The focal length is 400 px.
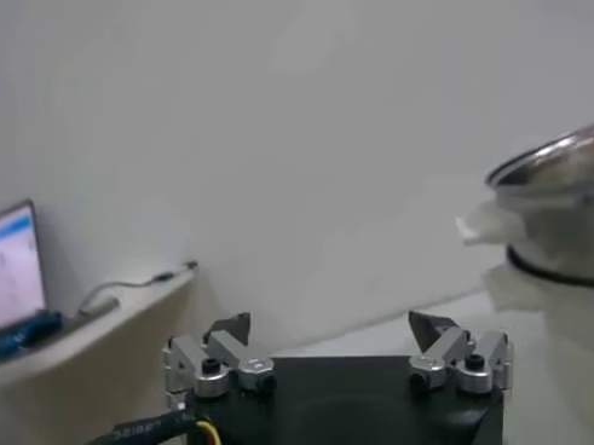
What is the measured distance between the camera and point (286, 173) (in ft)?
2.27

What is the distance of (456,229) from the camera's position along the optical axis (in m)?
0.65

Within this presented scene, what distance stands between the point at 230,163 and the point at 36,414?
72.6 centimetres

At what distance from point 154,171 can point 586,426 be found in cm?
70.9

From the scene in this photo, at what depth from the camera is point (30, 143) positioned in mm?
785

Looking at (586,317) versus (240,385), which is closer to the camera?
(240,385)

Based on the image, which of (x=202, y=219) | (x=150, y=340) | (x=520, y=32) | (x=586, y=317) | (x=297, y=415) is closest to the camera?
(x=297, y=415)

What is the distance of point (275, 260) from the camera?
28.40 inches

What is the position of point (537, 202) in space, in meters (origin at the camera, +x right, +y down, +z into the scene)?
(0.162, -0.013, 0.261)

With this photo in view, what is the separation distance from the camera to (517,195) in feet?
0.91

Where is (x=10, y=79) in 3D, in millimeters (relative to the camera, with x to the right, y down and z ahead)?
(-544, -271, 767)

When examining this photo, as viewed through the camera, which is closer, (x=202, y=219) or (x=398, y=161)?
(x=398, y=161)

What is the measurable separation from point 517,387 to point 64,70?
2.843 feet

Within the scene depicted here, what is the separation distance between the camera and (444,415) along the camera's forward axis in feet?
0.44

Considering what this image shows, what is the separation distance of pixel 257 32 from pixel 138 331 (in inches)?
23.93

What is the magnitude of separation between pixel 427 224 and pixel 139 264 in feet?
1.78

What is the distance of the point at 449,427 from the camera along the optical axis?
0.418 ft

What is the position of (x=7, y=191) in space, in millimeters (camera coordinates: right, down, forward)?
(-585, -62, 816)

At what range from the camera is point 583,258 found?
246 millimetres

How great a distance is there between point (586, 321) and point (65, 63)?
862 millimetres

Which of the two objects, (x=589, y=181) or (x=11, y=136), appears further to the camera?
(x=11, y=136)

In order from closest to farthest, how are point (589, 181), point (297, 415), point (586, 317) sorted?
1. point (297, 415)
2. point (589, 181)
3. point (586, 317)

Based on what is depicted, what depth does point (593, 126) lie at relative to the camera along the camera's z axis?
39.1cm
